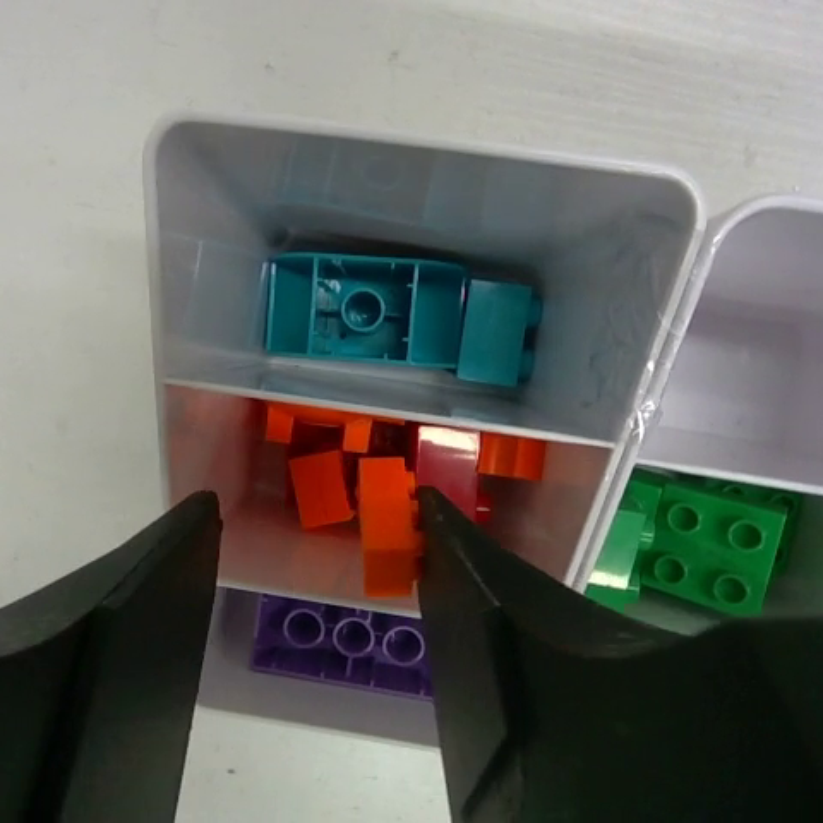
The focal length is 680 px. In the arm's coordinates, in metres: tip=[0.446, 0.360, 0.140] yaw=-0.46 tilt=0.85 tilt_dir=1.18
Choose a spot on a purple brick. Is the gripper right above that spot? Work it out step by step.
Purple brick: at (345, 642)
Spot straight below the gripper: (338, 473)
Error right in the image ≈ 0.001 m
Error up in the image ≈ -0.054 m
Image right, in the arm's axes = (cos(yaw), sin(yaw)) = (cos(-0.46), sin(-0.46)) = (0.896, -0.444)
Image up, in the arm's axes = (-sin(yaw), cos(yaw)) = (0.444, 0.896)
Move = error right × image right + error up × image up = 0.001 × (0.896, -0.444) + (-0.054) × (0.444, 0.896) = (-0.023, -0.049) m
New position = tip + move = (0.446, 0.360) + (-0.023, -0.049) = (0.423, 0.311) m
Length of the move = √((-0.023)² + (-0.049)²) = 0.054 m
Lined up (within 0.02 m)? 0.054 ≥ 0.02, so no
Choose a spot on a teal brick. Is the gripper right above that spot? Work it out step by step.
Teal brick: at (396, 314)
Spot straight below the gripper: (338, 473)
Error right in the image ≈ 0.019 m
Error up in the image ≈ 0.048 m
Image right, in the arm's axes = (cos(yaw), sin(yaw)) = (cos(-0.46), sin(-0.46)) = (0.896, -0.444)
Image up, in the arm's axes = (-sin(yaw), cos(yaw)) = (0.444, 0.896)
Move = error right × image right + error up × image up = 0.019 × (0.896, -0.444) + 0.048 × (0.444, 0.896) = (0.038, 0.035) m
New position = tip + move = (0.446, 0.360) + (0.038, 0.035) = (0.484, 0.395) m
Length of the move = √(0.038² + 0.035²) = 0.052 m
Lined up (within 0.02 m)? 0.052 ≥ 0.02, so no
